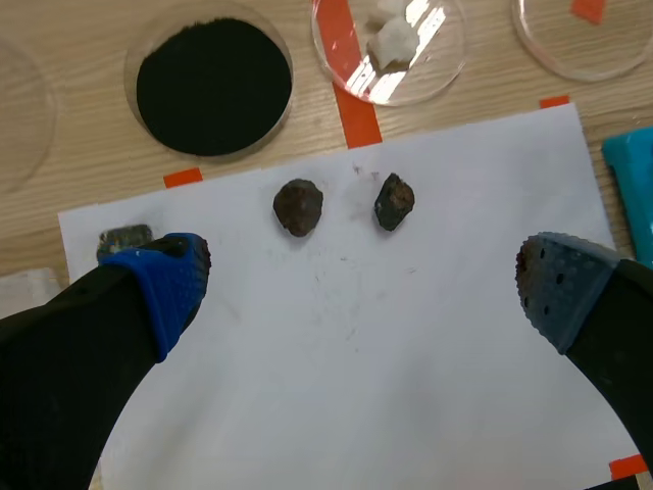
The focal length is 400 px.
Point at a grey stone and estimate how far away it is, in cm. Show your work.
Pixel: (122, 240)
Opposite edges: (97, 248), (150, 229)
Size in pixels = √((150 − 97)² + (248 − 229)²) = 56 px
Real size ≈ 2.7 cm
Depth = focal length × real size / size in pixels = 400 × 2.7 / 56 = 19.3 cm
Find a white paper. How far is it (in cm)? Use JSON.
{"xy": [358, 387], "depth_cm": 21.1}
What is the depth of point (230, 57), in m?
0.222
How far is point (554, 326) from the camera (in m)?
0.095
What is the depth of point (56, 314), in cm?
6.4
